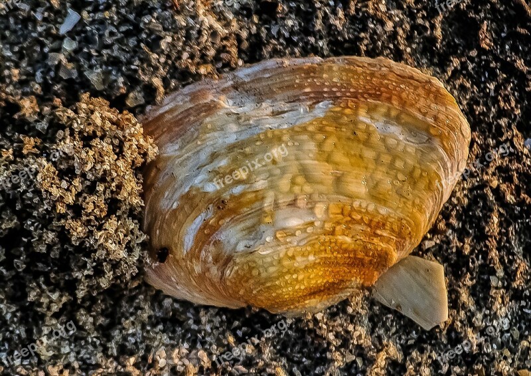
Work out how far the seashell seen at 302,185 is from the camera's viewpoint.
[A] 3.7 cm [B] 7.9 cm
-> [B]
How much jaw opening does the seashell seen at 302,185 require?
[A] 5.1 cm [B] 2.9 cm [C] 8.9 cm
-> [B]
